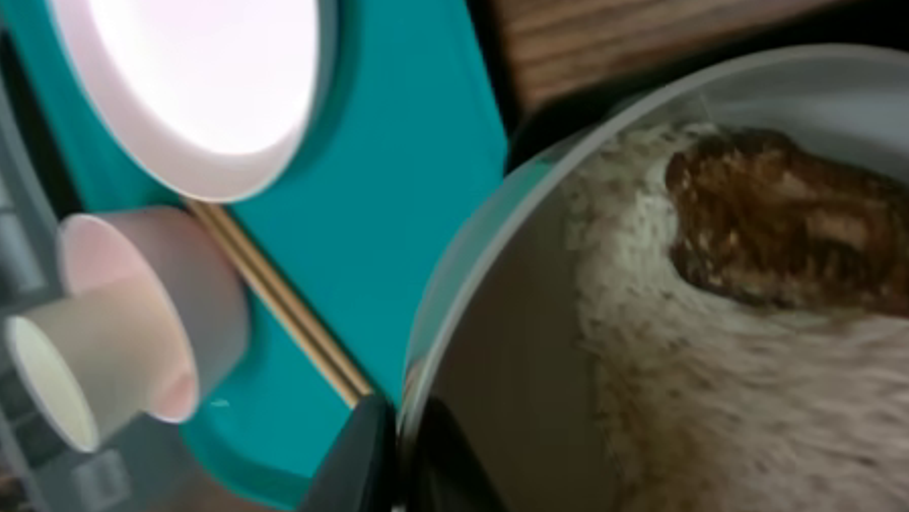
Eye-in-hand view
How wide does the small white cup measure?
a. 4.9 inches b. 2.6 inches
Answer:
a. 4.9 inches
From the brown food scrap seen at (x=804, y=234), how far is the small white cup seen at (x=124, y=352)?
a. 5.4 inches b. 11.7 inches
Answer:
b. 11.7 inches
